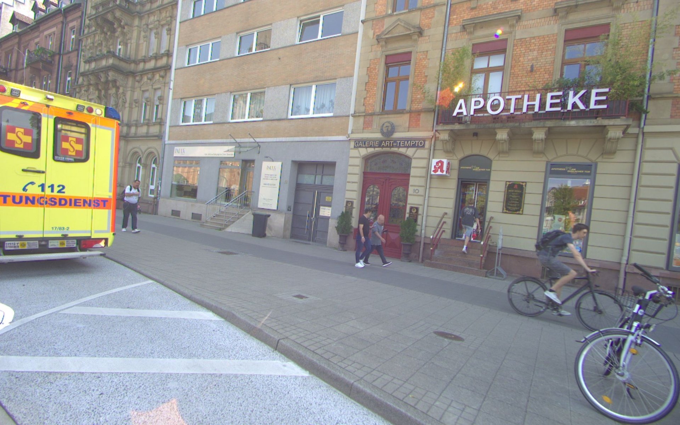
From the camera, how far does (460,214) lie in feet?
37.4

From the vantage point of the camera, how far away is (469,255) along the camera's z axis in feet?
36.5

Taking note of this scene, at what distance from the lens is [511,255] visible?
37.0 ft

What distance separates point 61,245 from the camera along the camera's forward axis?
18.7 feet

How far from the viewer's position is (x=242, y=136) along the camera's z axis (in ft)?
59.5

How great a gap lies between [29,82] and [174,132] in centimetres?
2535

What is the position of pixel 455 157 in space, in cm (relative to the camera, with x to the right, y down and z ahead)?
(403, -217, 1231)

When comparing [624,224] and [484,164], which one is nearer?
[624,224]

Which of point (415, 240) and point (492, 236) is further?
point (415, 240)

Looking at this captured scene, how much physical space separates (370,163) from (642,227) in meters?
8.85

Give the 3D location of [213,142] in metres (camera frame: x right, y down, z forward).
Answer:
(-7.06, -4.24, 19.32)

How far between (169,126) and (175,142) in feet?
4.11

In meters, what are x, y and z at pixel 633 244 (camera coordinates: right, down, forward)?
(8.04, 0.60, 9.64)

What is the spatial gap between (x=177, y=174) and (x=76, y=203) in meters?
17.0

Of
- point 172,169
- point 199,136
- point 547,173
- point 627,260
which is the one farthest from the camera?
point 172,169

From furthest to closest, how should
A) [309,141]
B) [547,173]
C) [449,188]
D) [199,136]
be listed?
1. [199,136]
2. [309,141]
3. [449,188]
4. [547,173]

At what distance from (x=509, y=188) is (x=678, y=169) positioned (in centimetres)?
405

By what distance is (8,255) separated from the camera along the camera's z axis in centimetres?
663

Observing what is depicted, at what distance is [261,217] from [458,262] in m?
8.55

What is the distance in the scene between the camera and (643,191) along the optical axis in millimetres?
9562

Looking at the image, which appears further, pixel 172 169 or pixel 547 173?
pixel 172 169

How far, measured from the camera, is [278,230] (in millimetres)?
16539

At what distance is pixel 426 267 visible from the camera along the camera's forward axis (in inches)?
434
